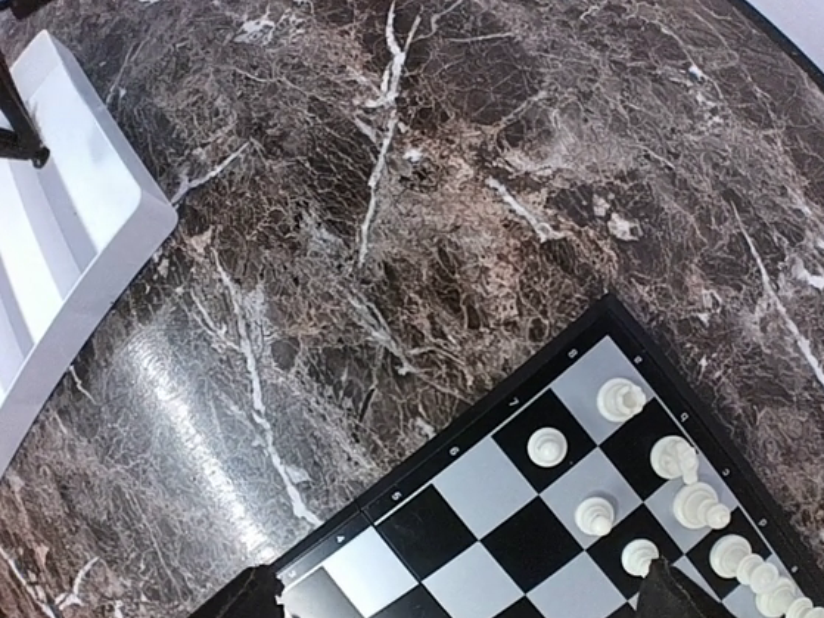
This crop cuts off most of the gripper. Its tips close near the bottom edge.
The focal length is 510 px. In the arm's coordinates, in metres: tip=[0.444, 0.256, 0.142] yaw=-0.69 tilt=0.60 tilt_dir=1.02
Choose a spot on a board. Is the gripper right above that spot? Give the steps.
Board: at (457, 584)
Going straight down, the gripper lands at: (484, 506)
Gap right in the image: about -0.013 m
Gap up in the image: about -0.035 m
Image right, in the arm's axes = (cos(yaw), sin(yaw)) = (cos(-0.69), sin(-0.69)) = (0.771, -0.637)
Image up, in the arm's axes = (-sin(yaw), cos(yaw)) = (0.637, 0.771)
Move = gap right * image right + gap up * image up = -0.013 * (0.771, -0.637) + (-0.035) * (0.637, 0.771) = (-0.032, -0.019) m
Target = tip + move = (0.444, 0.256) + (-0.032, -0.019) = (0.412, 0.237) m
Distance to move = sqrt((-0.032)^2 + (-0.019)^2) = 0.037 m
Lined up (within 0.02 m)? 0.037 >= 0.02, so no
